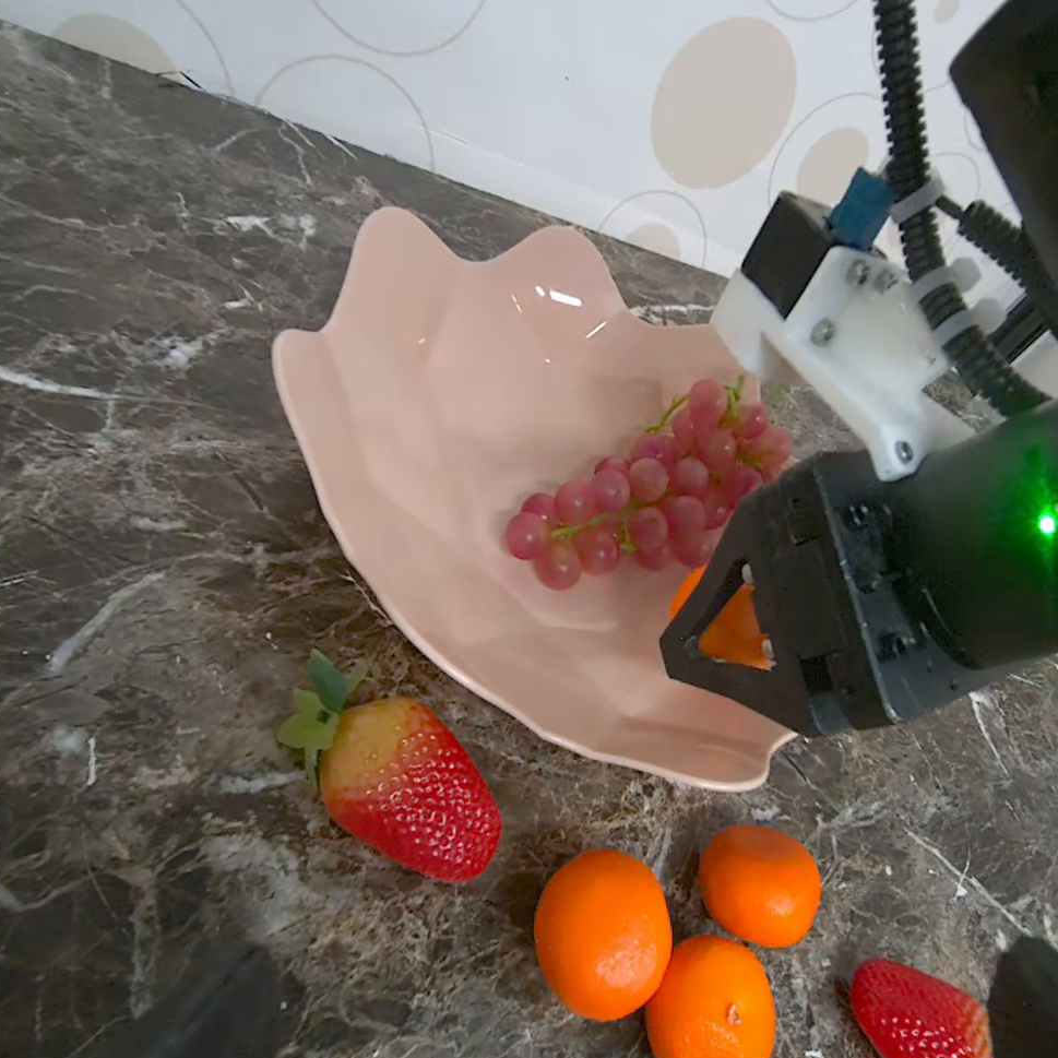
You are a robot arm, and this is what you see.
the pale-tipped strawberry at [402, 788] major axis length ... 7 centimeters
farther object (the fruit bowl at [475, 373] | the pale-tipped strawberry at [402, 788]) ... the fruit bowl
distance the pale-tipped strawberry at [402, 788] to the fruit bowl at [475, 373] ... 18 centimeters
